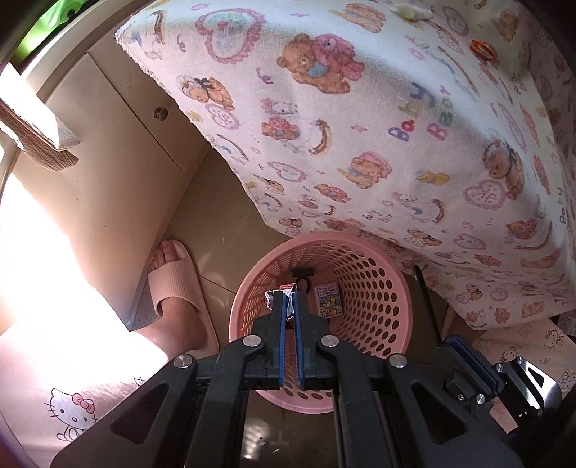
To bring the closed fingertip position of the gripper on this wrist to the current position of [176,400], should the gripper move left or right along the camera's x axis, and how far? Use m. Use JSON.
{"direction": "left", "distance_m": 0.033}

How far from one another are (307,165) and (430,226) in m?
0.113

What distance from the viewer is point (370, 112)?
78 millimetres

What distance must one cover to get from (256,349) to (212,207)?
1.420 ft

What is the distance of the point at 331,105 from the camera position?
84 mm

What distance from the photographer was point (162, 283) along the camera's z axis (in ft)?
1.249

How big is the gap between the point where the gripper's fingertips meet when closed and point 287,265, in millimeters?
246

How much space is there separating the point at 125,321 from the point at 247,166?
444 millimetres

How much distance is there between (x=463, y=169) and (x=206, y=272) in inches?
18.41

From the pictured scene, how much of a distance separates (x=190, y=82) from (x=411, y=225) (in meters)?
0.200

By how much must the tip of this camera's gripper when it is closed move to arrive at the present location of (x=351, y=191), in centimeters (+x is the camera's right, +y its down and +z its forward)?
(5.2, -7.4, 3.8)

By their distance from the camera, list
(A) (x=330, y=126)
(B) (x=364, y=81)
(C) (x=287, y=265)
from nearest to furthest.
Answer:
(B) (x=364, y=81)
(A) (x=330, y=126)
(C) (x=287, y=265)

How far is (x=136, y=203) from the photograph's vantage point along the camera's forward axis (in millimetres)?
297

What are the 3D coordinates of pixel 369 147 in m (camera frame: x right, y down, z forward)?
(0.043, -0.048, 0.102)

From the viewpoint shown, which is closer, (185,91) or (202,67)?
(202,67)

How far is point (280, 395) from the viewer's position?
243 millimetres

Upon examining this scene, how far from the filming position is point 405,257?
0.322 metres

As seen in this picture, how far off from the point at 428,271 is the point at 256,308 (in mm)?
300

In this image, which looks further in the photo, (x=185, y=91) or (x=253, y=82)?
(x=185, y=91)

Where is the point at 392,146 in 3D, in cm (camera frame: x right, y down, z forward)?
(5.2, -4.6, 9.2)

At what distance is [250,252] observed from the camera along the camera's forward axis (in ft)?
1.514

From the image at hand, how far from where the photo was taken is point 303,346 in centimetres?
7.8

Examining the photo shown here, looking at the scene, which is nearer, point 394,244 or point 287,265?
point 394,244

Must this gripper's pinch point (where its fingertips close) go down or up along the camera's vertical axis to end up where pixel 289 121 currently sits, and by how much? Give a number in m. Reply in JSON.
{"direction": "up", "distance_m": 0.100}

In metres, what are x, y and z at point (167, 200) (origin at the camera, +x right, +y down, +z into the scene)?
(-0.237, -0.079, 0.392)

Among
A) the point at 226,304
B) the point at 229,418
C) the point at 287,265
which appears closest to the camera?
the point at 229,418

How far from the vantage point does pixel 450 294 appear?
0.299 m
